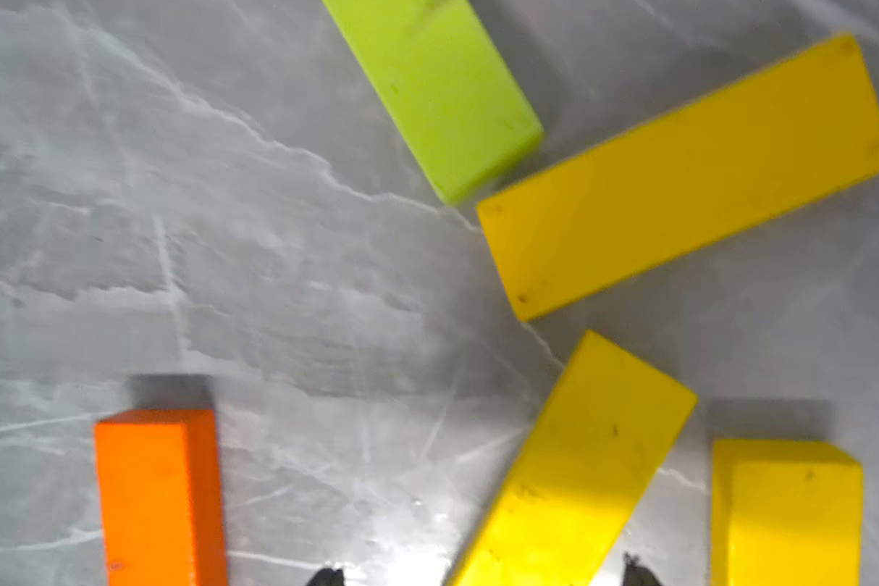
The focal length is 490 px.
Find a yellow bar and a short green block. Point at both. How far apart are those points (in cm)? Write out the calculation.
Yellow bar: pixel (612, 417), depth ≈ 12.2 cm
Short green block: pixel (424, 49), depth ≈ 12.0 cm
Gap across the image ≈ 9.7 cm
Depth gap = 12.2 - 12.0 = 0.2 cm
Straight-line distance = √(gap across the image² + depth gap²) = √(9.7² + 0.2²) = 9.7 cm
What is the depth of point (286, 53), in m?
0.139
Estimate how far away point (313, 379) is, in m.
0.145
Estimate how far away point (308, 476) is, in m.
0.148
